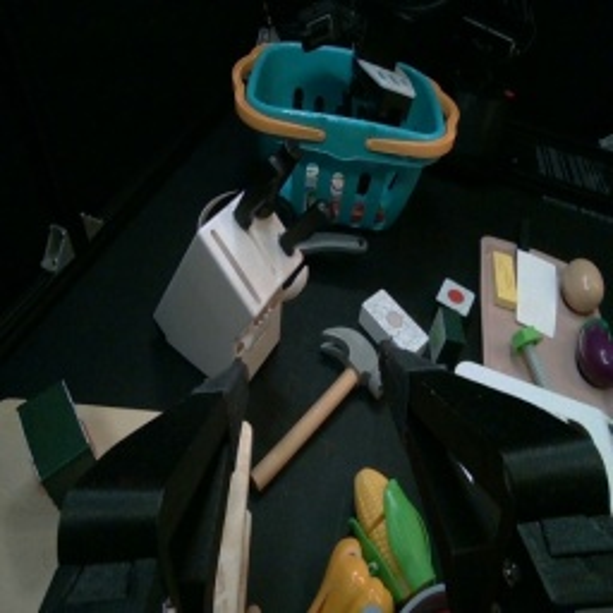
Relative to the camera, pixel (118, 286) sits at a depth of 16.2 inches.
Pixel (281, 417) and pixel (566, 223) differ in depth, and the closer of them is pixel (281, 417).
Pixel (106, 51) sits 16.3 inches from the camera.
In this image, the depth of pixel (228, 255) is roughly 10.8 inches.
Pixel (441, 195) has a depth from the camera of 22.6 inches.
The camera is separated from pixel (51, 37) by 13.8 inches.
